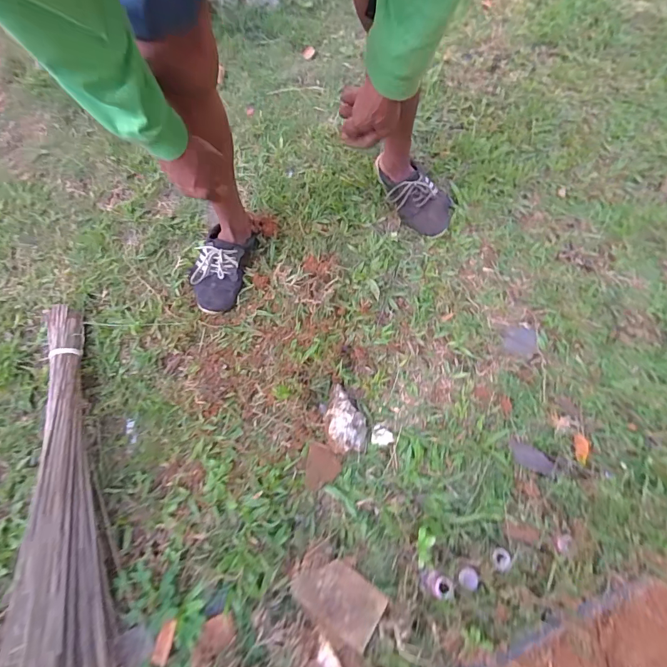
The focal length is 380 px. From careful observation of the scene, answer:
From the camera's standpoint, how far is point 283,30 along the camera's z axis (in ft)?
3.847

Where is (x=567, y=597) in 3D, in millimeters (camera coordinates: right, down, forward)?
(348, 392, 572)

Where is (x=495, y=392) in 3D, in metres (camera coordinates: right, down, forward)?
(0.334, 0.119, 0.780)

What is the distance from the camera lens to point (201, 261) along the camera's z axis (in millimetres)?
830

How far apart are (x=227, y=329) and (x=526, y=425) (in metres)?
0.640

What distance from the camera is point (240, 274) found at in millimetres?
840

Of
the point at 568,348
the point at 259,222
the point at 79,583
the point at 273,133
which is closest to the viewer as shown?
the point at 79,583

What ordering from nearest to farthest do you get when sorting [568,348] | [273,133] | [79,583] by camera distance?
[79,583] < [568,348] < [273,133]

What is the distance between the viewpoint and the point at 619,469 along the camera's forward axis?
68.4 cm

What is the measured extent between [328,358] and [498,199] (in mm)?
574

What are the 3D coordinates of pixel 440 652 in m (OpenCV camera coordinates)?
(0.154, 0.458, 0.559)

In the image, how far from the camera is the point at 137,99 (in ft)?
1.299

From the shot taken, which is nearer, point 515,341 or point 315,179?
point 515,341

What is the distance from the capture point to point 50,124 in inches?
40.70

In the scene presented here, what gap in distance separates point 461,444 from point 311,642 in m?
0.407

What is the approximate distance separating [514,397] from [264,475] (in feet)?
1.691

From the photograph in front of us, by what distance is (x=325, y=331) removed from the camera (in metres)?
0.824

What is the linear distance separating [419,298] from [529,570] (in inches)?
20.87

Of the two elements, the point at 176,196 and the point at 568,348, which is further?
the point at 176,196

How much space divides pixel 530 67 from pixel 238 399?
114.4 cm

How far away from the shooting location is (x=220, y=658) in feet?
1.838

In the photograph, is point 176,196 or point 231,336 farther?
point 176,196

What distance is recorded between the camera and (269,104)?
3.418ft
